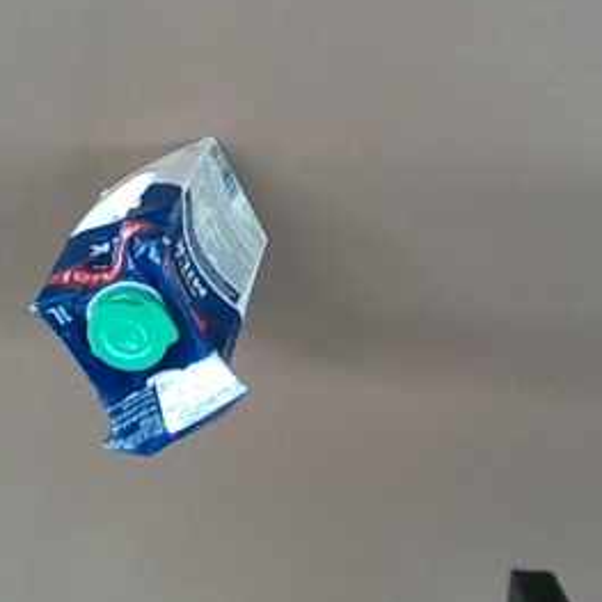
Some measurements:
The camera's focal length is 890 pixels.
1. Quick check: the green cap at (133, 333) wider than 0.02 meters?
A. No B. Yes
B
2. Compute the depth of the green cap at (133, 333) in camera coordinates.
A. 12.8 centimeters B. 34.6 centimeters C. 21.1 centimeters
B
